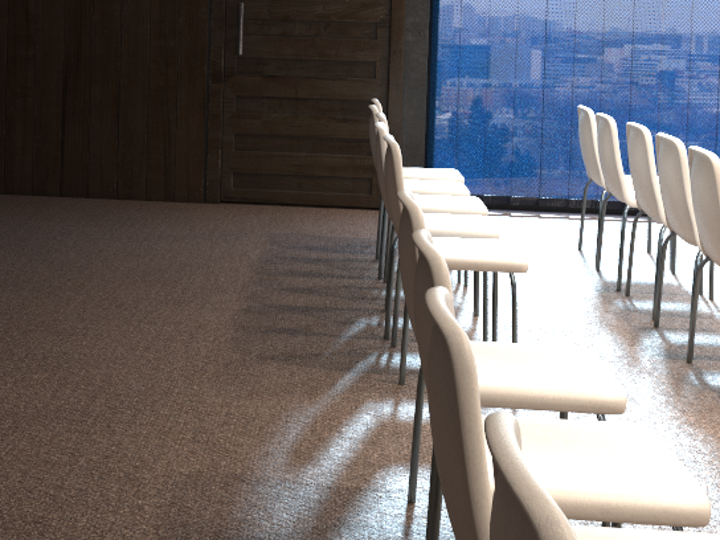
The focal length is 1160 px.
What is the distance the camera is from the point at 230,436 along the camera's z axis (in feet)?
12.6

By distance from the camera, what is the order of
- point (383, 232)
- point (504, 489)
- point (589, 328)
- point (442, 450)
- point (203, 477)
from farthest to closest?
point (383, 232) > point (589, 328) > point (203, 477) > point (442, 450) > point (504, 489)

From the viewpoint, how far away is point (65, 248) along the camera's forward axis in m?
6.63

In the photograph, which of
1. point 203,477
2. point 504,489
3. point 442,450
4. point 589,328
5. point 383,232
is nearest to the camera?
point 504,489

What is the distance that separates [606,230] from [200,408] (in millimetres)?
4666

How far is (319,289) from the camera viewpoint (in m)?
5.94

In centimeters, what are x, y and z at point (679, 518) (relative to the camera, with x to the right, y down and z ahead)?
(57, 43, 228)

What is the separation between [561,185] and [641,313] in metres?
3.01

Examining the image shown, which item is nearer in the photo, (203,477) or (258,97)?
(203,477)

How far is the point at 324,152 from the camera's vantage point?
8.46 m

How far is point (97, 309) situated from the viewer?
5309 millimetres

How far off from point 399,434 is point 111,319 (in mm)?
1729

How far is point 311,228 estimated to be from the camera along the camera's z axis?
25.2 feet

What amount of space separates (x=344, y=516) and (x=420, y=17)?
5.53 meters

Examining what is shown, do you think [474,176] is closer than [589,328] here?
No

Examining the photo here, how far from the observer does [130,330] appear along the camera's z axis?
4.99 meters

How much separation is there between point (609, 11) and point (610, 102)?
0.66 metres

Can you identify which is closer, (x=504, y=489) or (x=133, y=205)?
(x=504, y=489)

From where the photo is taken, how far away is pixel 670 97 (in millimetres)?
8562

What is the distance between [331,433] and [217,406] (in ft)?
1.43

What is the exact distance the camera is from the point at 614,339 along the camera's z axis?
17.4ft

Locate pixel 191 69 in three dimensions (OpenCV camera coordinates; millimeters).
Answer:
(-1218, -1440, 8272)

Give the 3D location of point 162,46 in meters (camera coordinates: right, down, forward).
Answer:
(-1.43, -1.60, 8.24)
